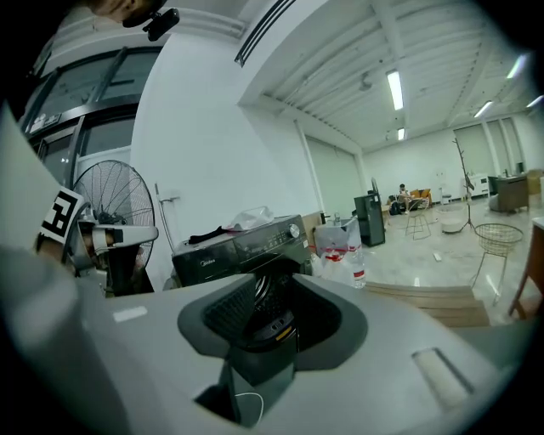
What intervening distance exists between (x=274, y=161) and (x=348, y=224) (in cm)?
125.8

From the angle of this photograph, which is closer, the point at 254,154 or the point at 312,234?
the point at 254,154

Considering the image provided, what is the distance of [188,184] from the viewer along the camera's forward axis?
3.315ft

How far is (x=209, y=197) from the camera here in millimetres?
1115

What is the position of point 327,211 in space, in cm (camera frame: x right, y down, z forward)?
(115.5, -5.6, 252.2)

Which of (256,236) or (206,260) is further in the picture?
(256,236)

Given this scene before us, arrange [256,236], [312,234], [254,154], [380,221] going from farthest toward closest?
[380,221] → [312,234] → [254,154] → [256,236]

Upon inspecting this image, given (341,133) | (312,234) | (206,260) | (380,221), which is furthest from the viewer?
(341,133)

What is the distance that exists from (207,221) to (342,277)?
123.8 centimetres

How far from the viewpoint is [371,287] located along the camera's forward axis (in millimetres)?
1091

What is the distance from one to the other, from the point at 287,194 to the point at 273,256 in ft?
4.193

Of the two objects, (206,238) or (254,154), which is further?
(254,154)

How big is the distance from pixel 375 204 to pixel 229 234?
271.1cm

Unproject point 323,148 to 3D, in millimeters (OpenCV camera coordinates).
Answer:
(1278, -1618, 2846)

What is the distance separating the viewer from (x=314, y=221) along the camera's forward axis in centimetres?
187.1

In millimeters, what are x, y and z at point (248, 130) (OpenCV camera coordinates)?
(-288, -1052, 1443)

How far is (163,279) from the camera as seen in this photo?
0.795 meters

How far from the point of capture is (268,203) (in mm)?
1492

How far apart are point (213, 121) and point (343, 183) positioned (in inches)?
131.84

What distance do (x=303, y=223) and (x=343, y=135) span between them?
334.1 cm

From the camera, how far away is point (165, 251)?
842 millimetres

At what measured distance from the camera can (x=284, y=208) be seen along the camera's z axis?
1631 millimetres

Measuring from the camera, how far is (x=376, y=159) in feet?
13.234
